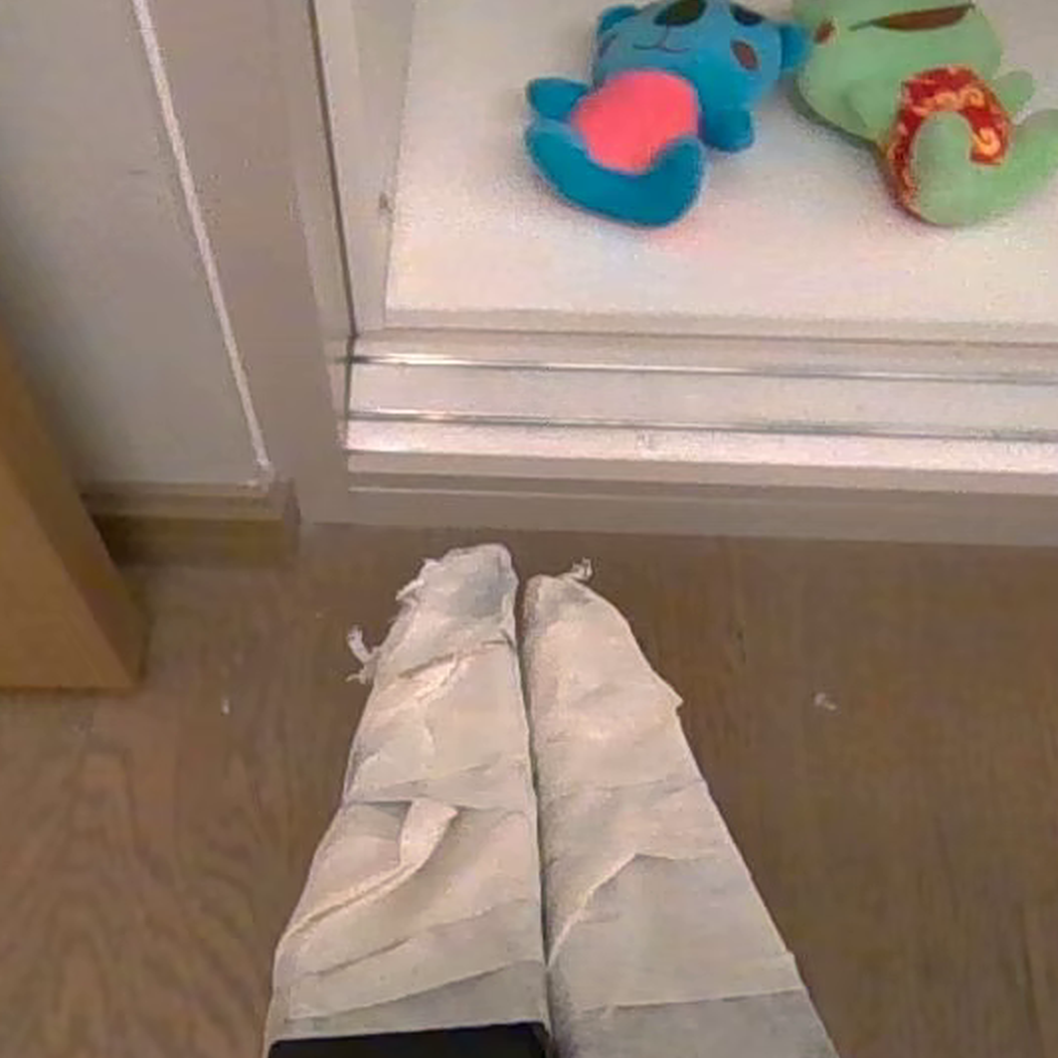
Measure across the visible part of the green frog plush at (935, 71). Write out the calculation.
Physical span ≈ 10.5 cm
Endpoints: (865, 138), (988, 22)
Span in the image = √((988 − 865)² + (138 − 22)²) = 169 px
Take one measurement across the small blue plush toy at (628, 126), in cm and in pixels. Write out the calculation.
Physical span ≈ 16.1 cm
Endpoints: (563, 194), (744, 7)
Span in the image = √((744 − 563)² + (194 − 7)²) = 260 px
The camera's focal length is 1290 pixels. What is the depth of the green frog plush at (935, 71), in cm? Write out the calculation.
Distance from the camera = focal length × physical span / span in the image = 1290 × 10.5 / 169 = 80.1 cm
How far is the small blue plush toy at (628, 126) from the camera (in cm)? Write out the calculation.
Distance from the camera = focal length × physical span / span in the image = 1290 × 16.1 / 260 = 79.9 cm
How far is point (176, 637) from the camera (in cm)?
83.9
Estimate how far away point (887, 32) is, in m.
0.795
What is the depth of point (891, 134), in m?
0.805
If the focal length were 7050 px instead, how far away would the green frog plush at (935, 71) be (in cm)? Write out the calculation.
Distance from the camera = focal length × physical span / span in the image = 7050 × 10.5 / 169 = 438.0 cm
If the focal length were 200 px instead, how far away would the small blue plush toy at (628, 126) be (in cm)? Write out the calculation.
Distance from the camera = focal length × physical span / span in the image = 200 × 16.1 / 260 = 12.4 cm
